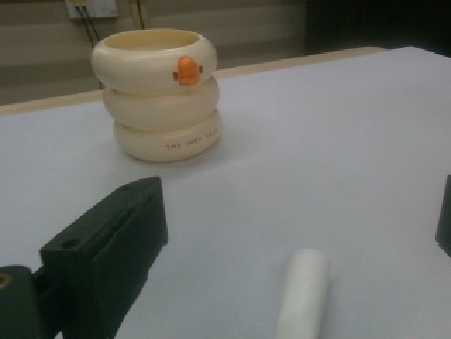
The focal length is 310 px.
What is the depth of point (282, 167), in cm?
28.4
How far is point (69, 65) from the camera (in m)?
1.24
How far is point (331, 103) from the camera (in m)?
0.40
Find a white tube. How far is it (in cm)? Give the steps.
Pixel: (307, 276)
Endpoints: (283, 292), (325, 299)
Size in pixels = sqrt((325 - 283)^2 + (299 - 292)^2) = 43 px
Physical size: about 2.3 cm
Distance = focal length * physical size / size in pixels = 310 * 2.3 / 43 = 16.6 cm
